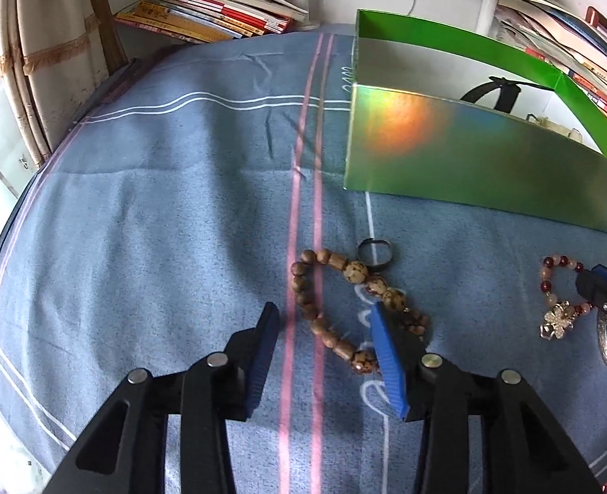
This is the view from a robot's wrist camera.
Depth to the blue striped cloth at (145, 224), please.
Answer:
approx. 17 centimeters
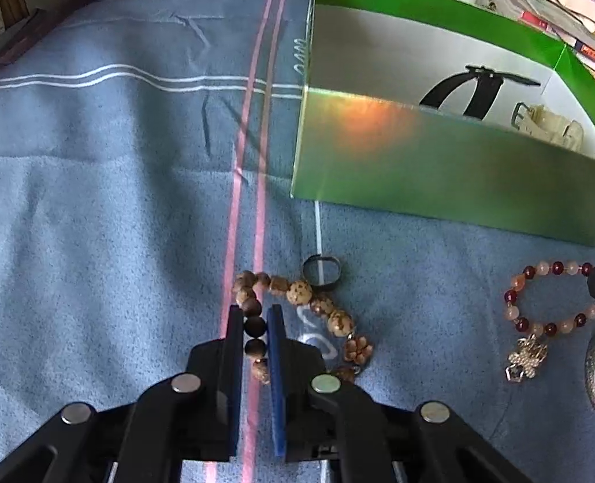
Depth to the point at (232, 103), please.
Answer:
approx. 24 centimeters
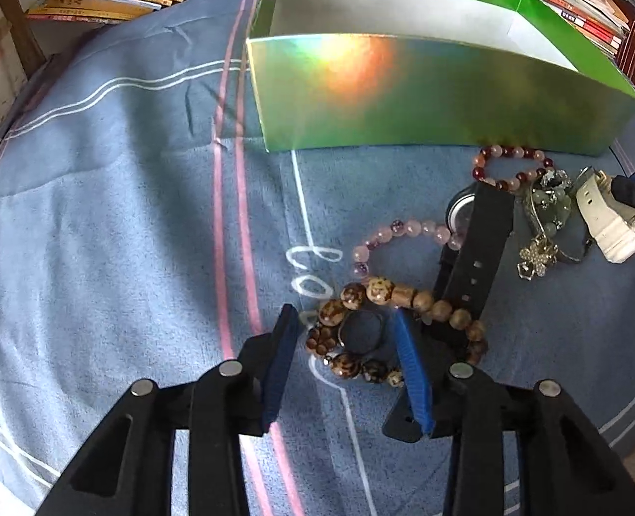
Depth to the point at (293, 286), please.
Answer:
approx. 14 centimeters
